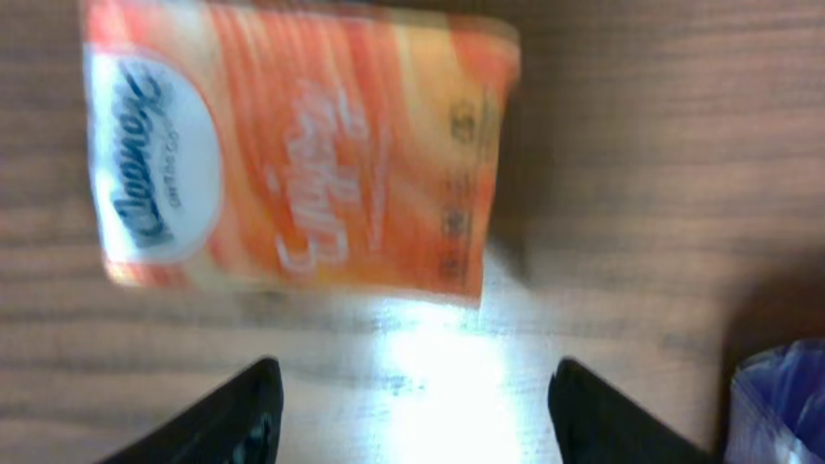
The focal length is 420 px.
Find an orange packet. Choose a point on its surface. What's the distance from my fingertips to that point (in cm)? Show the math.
Where the fingertips would meet: at (411, 381), depth ≈ 9.5 cm
Orange packet: at (297, 121), depth ≈ 7.0 cm
Forward = object depth - fingertip depth = 7.0 - 9.5 = -2.5 cm
Right of the fingertips ≈ -1.9 cm
Down from the fingertips ≈ -5.2 cm
Total distance = sqrt(forward^2 + right^2 + down^2) = sqrt((-2.5)^2 + (-1.9)^2 + (-5.2)^2) = 6.1 cm
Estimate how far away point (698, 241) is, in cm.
11.2
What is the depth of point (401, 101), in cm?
6.9
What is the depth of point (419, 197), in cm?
7.4
